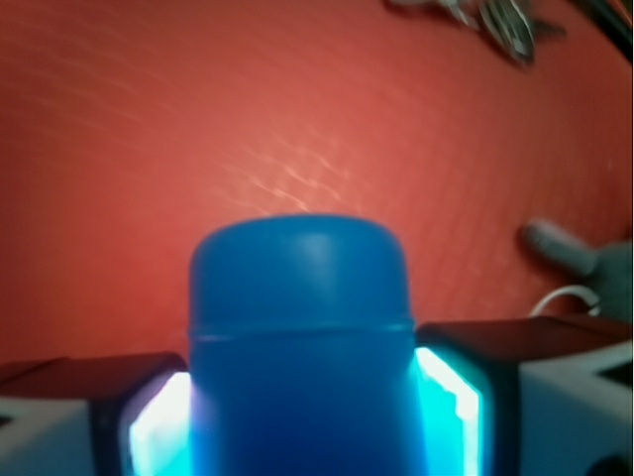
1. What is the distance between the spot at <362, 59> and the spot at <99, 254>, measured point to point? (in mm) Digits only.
114
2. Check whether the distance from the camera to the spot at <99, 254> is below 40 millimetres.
no
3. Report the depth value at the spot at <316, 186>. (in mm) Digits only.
111
